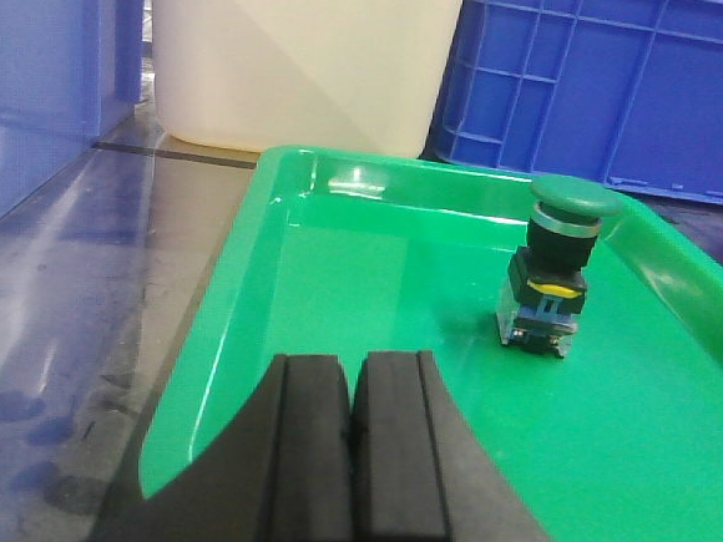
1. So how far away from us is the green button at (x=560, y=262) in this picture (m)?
0.265
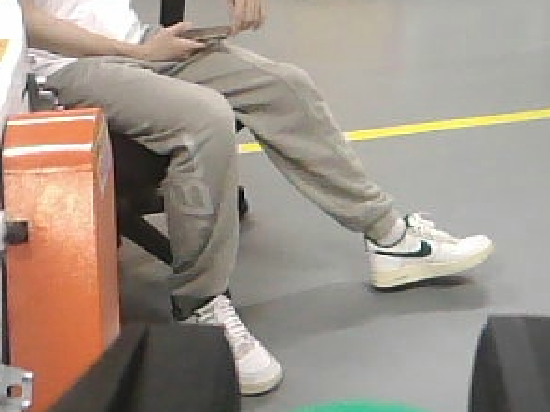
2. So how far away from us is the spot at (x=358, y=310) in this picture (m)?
1.931
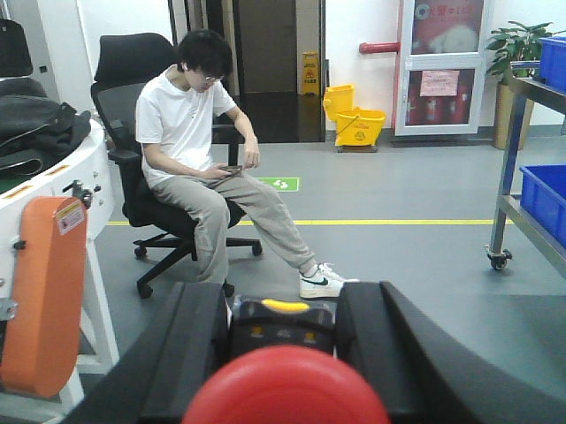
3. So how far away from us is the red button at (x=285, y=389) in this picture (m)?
0.073
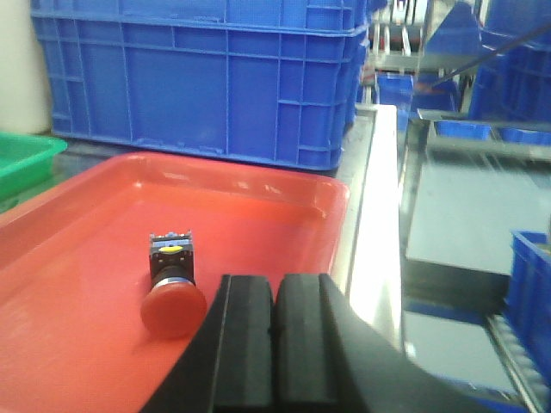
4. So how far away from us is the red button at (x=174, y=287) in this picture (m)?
0.250
